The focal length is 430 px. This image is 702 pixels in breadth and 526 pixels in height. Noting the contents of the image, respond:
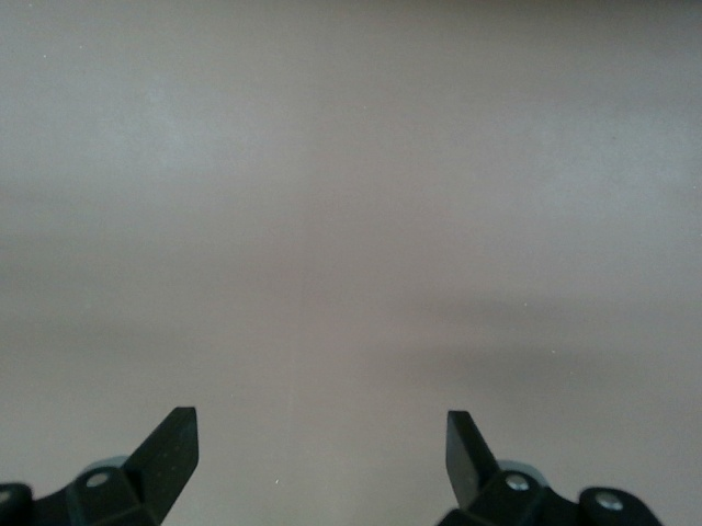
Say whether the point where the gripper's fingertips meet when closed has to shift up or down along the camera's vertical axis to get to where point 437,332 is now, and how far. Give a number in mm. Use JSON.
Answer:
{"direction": "down", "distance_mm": 32}

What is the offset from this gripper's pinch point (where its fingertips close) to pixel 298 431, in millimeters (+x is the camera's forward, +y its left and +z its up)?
(425, 66, -172)

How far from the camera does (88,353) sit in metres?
0.56

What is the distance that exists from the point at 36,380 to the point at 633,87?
2.848ft

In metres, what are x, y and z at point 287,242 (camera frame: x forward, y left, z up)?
(0.548, 0.085, 0.028)

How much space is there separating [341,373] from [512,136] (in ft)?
1.25

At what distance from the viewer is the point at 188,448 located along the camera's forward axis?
0.467 feet

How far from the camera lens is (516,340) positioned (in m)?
0.57

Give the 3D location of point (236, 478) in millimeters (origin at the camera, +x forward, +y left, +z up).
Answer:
(598, 167, -303)

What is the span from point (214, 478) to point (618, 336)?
0.60 m

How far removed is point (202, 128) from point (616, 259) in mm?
563

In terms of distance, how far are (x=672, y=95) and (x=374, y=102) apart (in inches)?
14.83

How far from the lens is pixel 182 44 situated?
1.666 ft

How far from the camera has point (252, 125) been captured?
52.4 cm

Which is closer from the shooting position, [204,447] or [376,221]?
[376,221]

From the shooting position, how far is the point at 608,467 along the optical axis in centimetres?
60.6

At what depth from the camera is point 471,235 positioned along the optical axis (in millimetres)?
552

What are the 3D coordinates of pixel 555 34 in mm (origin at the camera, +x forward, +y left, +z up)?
(516, -248, 283)

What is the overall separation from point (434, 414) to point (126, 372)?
42.5cm

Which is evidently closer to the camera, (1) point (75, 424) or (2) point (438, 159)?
(2) point (438, 159)

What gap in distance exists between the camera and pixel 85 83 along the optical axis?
0.51 meters

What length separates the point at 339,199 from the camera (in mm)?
541

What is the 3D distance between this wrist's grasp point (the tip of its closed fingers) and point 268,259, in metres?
0.41

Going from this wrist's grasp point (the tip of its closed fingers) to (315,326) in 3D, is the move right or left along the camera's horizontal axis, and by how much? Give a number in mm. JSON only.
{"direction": "left", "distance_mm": 40}

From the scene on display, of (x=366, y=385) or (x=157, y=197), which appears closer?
(x=157, y=197)
